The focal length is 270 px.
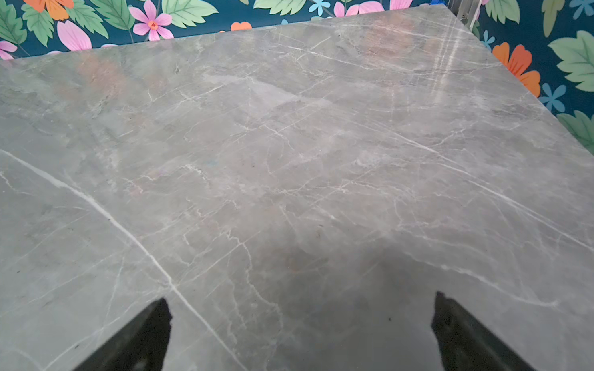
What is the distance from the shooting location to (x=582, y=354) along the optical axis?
0.14 meters

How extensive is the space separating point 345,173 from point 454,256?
0.09 meters

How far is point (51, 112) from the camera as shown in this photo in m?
0.30

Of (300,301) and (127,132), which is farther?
(127,132)

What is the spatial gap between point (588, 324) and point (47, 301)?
32.4 centimetres

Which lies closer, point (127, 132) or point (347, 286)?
point (347, 286)

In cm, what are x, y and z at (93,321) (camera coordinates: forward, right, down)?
(17.7, -12.5, 7.7)

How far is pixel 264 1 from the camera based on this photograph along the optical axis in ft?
1.24

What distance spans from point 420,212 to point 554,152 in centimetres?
12.8

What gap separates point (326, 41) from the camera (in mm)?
335

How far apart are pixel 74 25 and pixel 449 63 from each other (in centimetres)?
52.1

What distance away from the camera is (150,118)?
0.28 m

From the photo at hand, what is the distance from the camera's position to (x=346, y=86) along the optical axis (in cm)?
28.2

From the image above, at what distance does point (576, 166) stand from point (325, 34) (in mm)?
288

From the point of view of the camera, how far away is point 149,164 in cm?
24.4

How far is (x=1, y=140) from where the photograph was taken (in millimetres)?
282

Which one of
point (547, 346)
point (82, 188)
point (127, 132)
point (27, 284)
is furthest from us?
point (127, 132)

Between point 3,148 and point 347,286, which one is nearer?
point 347,286

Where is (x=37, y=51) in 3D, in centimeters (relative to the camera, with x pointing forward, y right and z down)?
(41.2, -40.5, -19.7)

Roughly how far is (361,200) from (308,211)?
0.133 feet

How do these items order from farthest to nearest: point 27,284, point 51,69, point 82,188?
1. point 51,69
2. point 82,188
3. point 27,284

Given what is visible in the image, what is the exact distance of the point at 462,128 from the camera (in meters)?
0.24

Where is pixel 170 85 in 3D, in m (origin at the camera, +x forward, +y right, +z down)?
(0.311, -0.148, -0.112)
